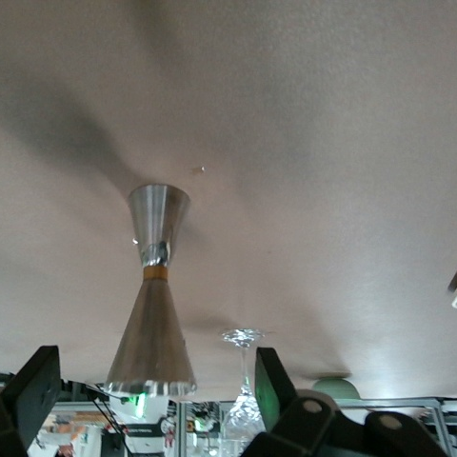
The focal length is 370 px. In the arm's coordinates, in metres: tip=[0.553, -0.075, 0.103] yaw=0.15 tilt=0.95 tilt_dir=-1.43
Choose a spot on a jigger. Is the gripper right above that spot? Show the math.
Jigger: pixel (150, 305)
Spot straight below the gripper: (156, 372)
Error right in the picture ≈ -0.005 m
Error up in the picture ≈ -0.017 m, ignoring height (the point only appears above the landing spot because of the viewpoint)
Picture right, in the arm's axes = (cos(yaw), sin(yaw)) = (cos(0.15), sin(0.15)) = (0.989, 0.149)
Picture up, in the arm's axes = (-sin(yaw), cos(yaw)) = (-0.149, 0.989)
Move = error right * picture right + error up * picture up = -0.005 * (0.989, 0.149) + (-0.017) * (-0.149, 0.989) = (-0.002, -0.018) m
Target = tip + move = (0.553, -0.075) + (-0.002, -0.018) = (0.551, -0.093) m
Length of the move = sqrt((-0.002)^2 + (-0.018)^2) = 0.018 m
Lined up (within 0.02 m)? 0.018 < 0.02, so yes
